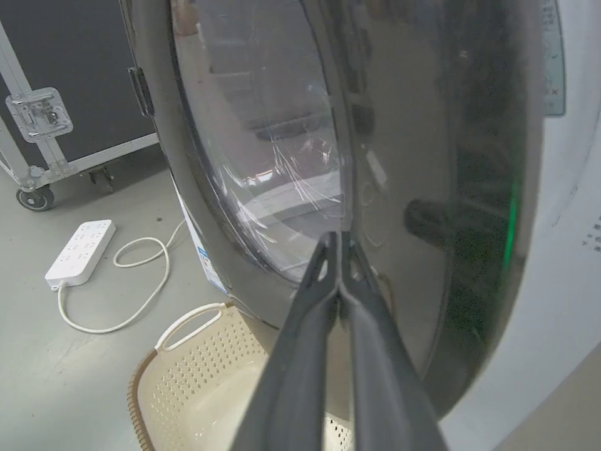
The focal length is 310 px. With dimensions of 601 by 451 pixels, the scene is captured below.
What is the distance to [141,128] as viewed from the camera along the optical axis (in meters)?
1.11

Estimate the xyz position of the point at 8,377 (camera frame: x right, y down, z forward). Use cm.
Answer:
(-57.2, 29.8, 62.4)

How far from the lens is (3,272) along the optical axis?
86.7cm

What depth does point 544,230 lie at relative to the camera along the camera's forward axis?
18.8cm

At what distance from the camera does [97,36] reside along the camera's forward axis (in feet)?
2.96

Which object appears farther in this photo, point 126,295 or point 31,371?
point 126,295

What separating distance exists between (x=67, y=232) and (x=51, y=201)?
20.3cm

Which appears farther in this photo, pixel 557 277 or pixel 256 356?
pixel 256 356

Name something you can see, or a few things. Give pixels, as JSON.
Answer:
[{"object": "door", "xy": [471, 187]}]

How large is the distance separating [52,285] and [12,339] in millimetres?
147

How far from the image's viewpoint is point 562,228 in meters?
0.18

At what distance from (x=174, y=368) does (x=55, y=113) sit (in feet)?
2.73

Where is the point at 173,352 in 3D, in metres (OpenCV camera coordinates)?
(-0.196, 0.198, 0.494)

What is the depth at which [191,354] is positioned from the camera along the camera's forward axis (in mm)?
520

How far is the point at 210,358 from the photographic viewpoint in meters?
0.55

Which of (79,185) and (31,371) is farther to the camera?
(79,185)

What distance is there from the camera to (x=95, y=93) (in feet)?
3.15

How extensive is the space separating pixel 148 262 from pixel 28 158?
0.45 m
